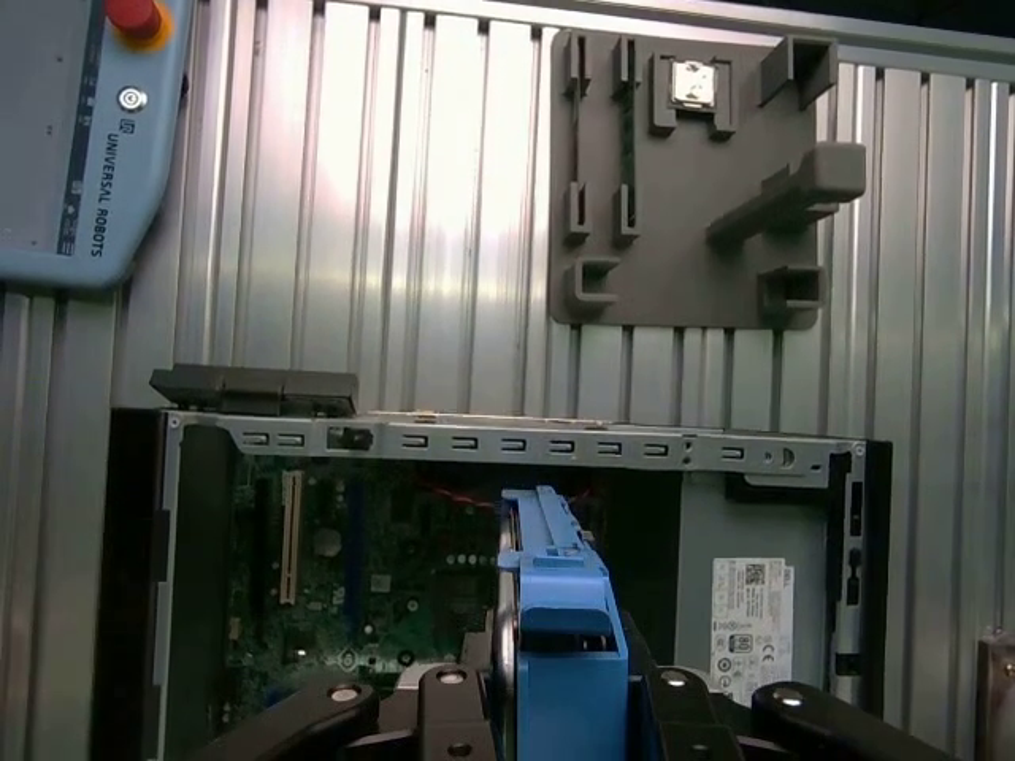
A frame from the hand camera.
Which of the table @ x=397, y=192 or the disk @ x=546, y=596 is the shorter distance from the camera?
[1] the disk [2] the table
1
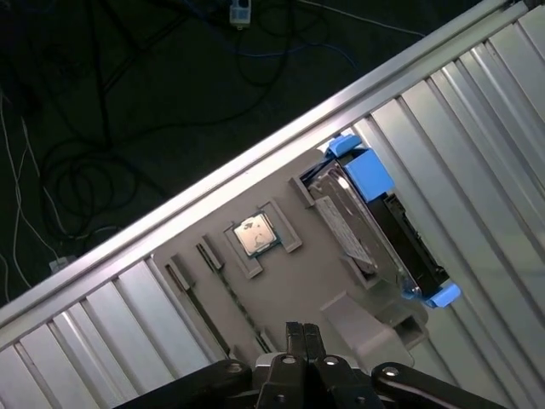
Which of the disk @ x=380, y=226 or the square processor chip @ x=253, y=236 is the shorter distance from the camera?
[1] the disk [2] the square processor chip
1
